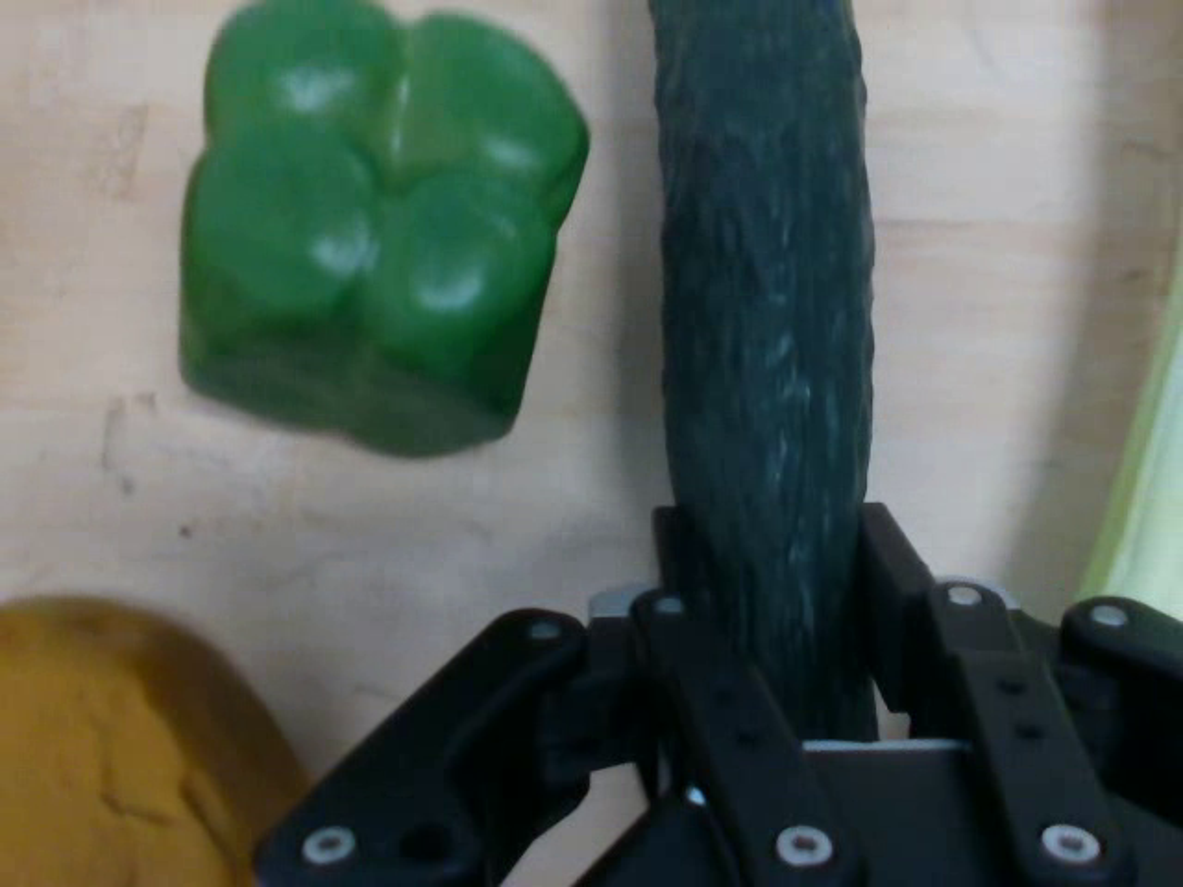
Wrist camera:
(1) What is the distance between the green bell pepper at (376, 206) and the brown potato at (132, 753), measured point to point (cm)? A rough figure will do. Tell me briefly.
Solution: About 9 centimeters apart.
